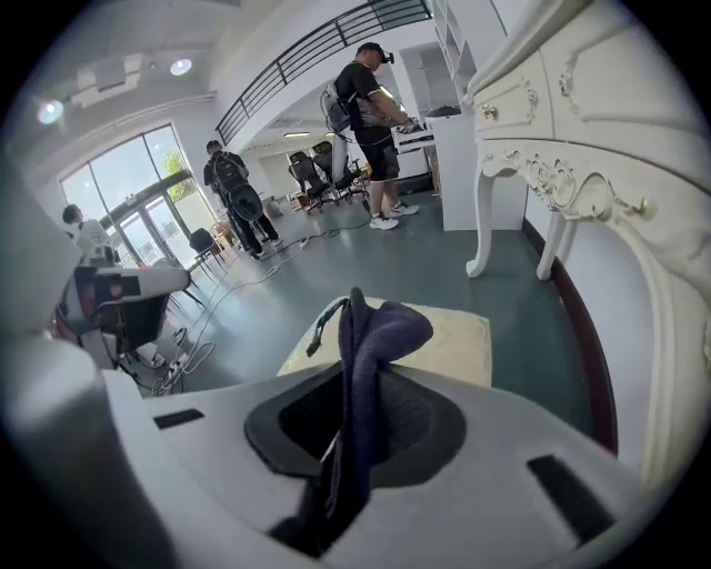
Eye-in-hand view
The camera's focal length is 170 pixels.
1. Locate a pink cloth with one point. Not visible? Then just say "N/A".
N/A
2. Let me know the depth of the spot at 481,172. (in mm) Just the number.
438
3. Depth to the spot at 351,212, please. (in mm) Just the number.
2287
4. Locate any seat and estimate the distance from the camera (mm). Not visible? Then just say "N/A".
450,339, 167 mm
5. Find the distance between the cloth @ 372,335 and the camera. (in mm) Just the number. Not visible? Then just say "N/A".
99
